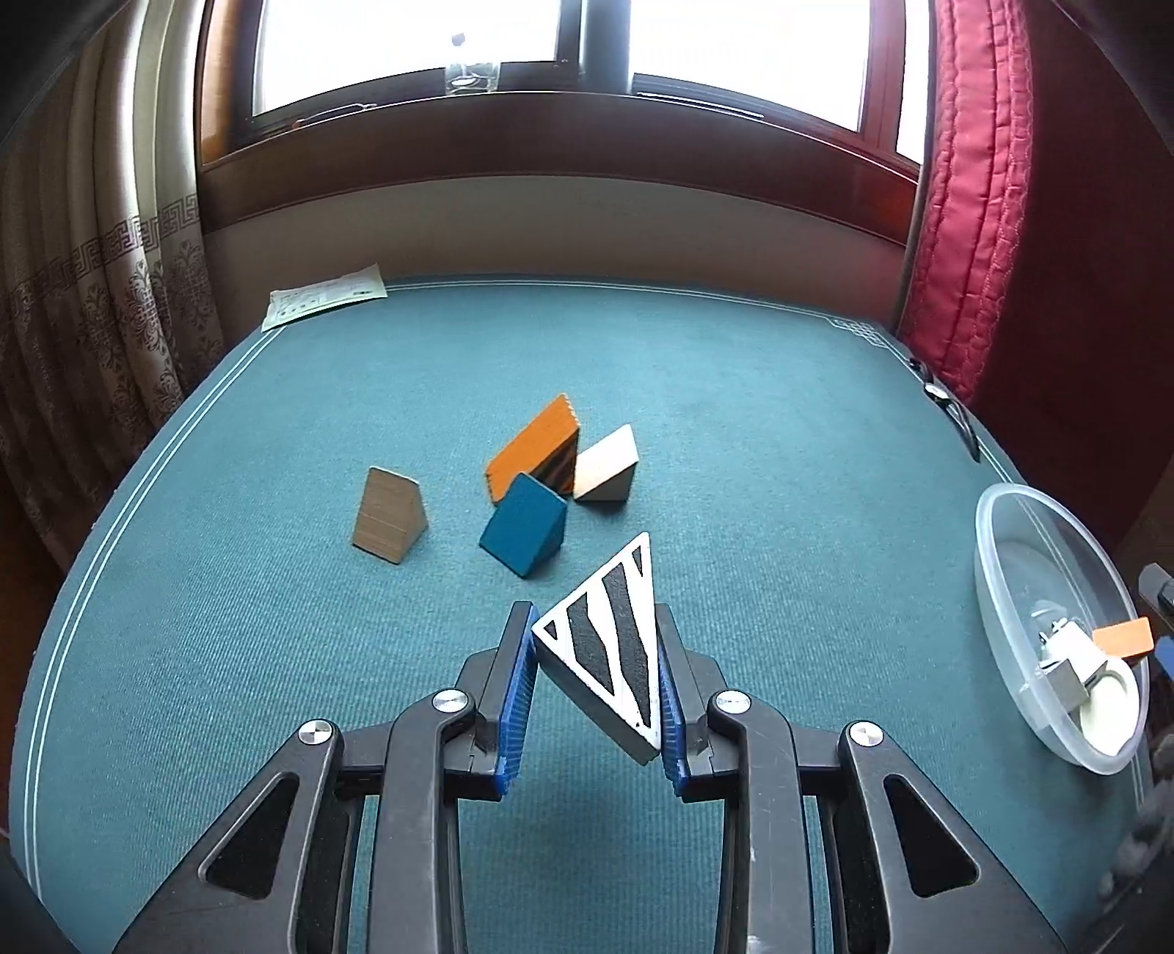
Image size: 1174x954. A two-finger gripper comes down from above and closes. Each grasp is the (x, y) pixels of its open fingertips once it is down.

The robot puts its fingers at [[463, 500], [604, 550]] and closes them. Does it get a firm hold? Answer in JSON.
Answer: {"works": true}

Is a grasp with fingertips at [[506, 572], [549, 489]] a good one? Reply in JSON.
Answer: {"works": false, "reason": "slips"}

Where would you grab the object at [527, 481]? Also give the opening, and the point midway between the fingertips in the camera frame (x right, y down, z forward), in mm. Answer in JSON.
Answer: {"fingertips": [[486, 503], [566, 566]], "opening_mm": 52, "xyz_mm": [-29, 16, 202]}

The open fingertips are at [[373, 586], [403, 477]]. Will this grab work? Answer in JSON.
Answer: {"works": false, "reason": "slips"}

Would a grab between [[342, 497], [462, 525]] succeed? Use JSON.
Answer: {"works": true}

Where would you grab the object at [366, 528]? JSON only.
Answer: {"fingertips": [[350, 508], [433, 540]]}

